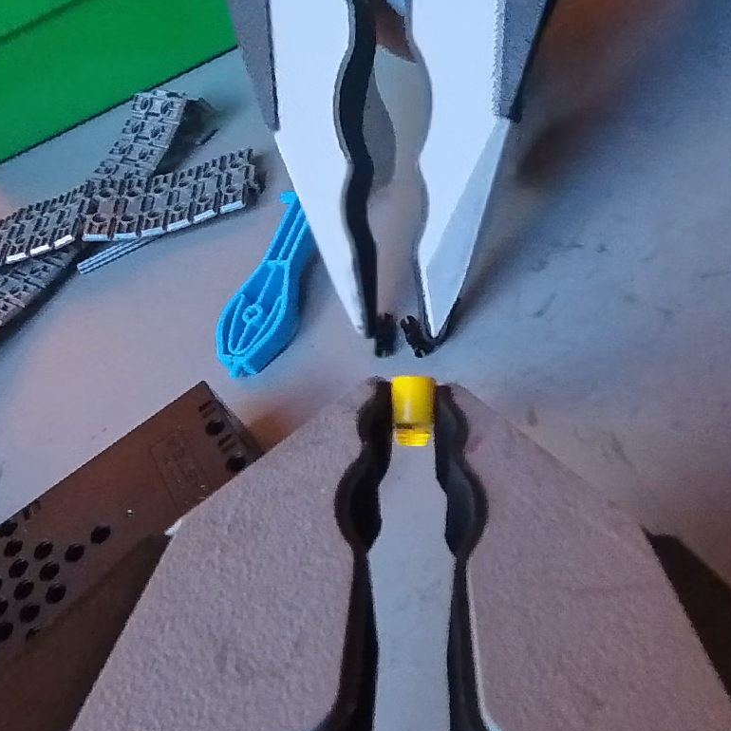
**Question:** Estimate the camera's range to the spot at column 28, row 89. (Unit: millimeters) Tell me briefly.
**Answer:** The spot at column 28, row 89 is at a depth of 416 millimeters.

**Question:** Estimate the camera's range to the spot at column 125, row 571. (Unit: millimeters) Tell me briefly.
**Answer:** The spot at column 125, row 571 is at a depth of 89 millimeters.

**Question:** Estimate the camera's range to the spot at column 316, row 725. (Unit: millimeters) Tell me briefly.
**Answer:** The spot at column 316, row 725 is at a depth of 68 millimeters.

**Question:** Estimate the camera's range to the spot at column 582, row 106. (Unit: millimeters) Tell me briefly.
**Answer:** The spot at column 582, row 106 is at a depth of 285 millimeters.

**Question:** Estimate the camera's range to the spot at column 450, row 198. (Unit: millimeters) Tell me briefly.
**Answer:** The spot at column 450, row 198 is at a depth of 217 millimeters.

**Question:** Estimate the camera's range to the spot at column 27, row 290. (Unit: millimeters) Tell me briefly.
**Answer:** The spot at column 27, row 290 is at a depth of 332 millimeters.

